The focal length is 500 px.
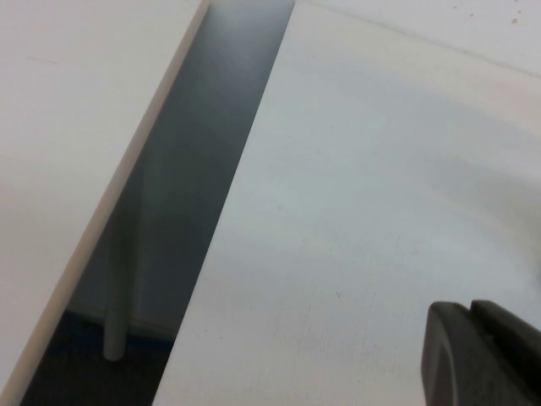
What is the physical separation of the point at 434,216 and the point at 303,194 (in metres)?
0.094

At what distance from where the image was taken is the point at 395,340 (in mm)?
272

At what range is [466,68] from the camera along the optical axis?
20.91 inches

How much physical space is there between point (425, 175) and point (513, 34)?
262mm

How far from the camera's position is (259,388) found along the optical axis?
0.234 m

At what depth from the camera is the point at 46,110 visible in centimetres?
33.4

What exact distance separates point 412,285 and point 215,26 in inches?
16.52

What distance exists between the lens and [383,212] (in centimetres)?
34.1

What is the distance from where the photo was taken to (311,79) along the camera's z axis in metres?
0.439

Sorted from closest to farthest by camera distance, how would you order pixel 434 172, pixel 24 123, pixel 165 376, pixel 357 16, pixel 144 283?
pixel 165 376
pixel 24 123
pixel 434 172
pixel 357 16
pixel 144 283

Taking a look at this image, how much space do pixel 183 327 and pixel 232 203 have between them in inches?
3.58

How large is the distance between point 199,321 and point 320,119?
209mm

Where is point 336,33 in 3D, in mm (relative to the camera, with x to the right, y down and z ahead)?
(65, -173, 512)

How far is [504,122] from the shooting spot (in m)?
0.471

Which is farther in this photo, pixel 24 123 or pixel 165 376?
pixel 24 123

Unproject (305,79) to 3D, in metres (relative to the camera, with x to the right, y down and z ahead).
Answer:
(0.029, -0.107, 0.435)

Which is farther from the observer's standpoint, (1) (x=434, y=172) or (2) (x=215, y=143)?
(2) (x=215, y=143)

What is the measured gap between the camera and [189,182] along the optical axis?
2.473ft

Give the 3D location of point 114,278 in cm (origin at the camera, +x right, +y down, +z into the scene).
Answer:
(-23.4, 11.0, 75.8)

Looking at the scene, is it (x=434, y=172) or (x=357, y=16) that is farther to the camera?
(x=357, y=16)

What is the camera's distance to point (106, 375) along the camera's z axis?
36.27 inches

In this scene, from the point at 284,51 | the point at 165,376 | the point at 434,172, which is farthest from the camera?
the point at 284,51

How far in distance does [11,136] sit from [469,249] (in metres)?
0.299
